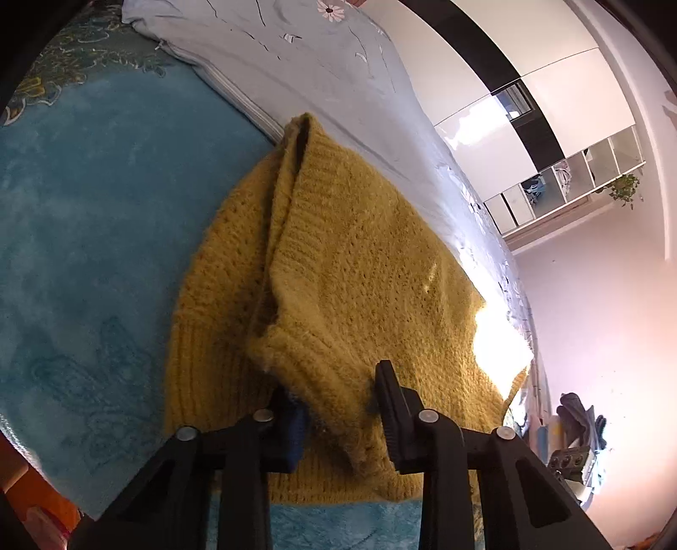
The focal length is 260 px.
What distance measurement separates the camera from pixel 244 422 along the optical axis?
0.071m

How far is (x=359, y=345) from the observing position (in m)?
0.140

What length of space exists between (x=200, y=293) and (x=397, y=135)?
518 millimetres

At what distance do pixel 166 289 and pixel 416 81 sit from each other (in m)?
1.841

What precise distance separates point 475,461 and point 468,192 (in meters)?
1.097

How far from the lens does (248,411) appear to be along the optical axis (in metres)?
0.095

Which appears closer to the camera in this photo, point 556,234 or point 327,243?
point 327,243

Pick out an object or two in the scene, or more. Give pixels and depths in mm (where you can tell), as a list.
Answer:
- mustard knit sweater (347, 270): 152 mm
- blue blanket (93, 237)

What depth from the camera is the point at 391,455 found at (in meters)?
0.068

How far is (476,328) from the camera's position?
0.849 ft

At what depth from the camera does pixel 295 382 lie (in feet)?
0.286

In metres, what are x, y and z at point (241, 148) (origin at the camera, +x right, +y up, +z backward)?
(-0.070, 0.107, -0.155)

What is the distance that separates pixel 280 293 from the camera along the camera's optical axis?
0.348 feet

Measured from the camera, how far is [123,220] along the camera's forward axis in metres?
0.086

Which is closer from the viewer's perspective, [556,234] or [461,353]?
[461,353]

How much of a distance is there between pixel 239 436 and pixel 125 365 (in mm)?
54

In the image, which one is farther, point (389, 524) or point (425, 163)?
point (425, 163)

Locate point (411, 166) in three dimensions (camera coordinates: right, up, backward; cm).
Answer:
(12.4, 23.8, -41.3)
